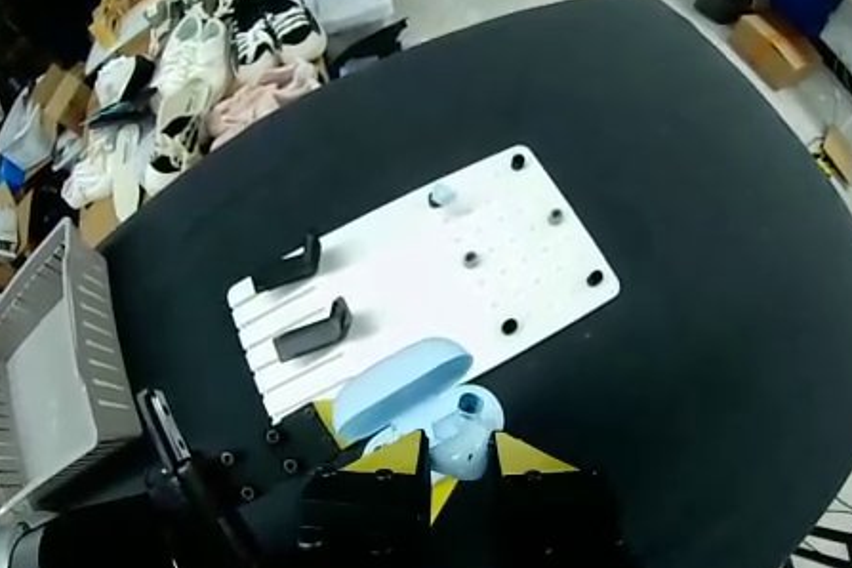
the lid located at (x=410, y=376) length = 44 mm
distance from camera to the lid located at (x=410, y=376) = 113 mm
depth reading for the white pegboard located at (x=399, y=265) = 318 mm
